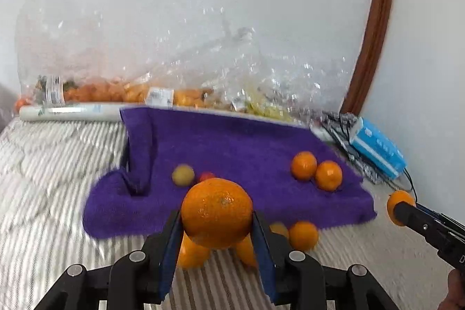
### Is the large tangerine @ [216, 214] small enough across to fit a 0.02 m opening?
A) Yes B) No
B)

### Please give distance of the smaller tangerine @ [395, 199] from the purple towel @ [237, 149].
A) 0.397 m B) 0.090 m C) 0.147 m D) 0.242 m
D)

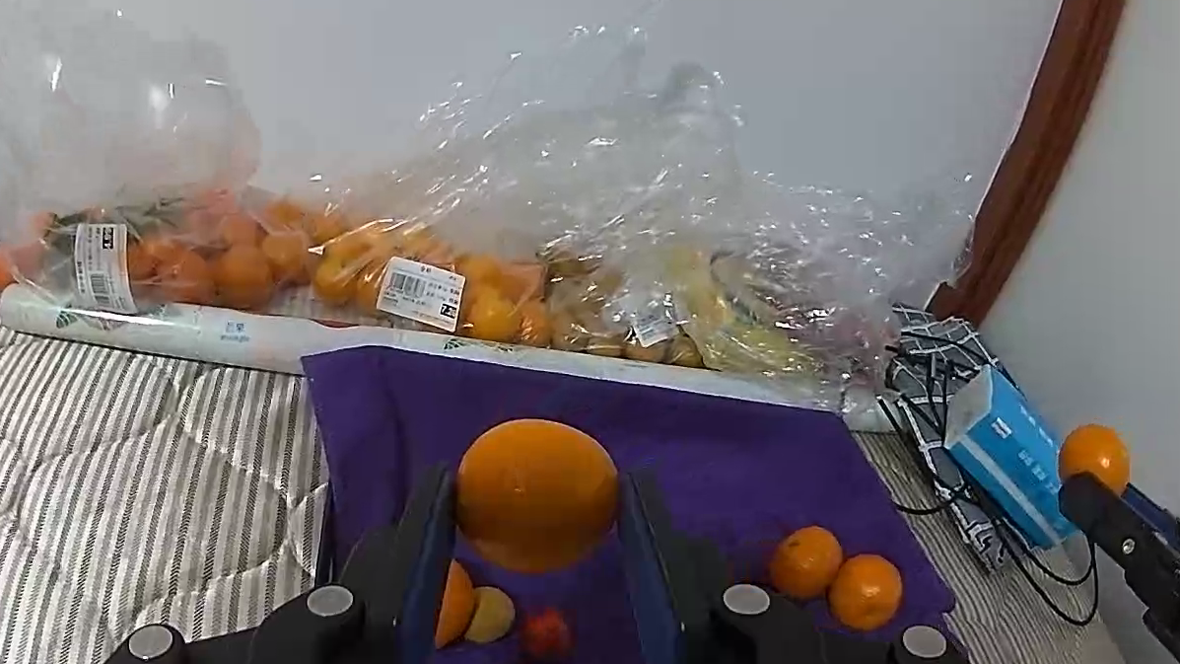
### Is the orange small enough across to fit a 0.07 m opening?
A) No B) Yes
B)

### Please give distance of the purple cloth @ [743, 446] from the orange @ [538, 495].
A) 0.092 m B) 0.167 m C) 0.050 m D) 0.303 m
D)

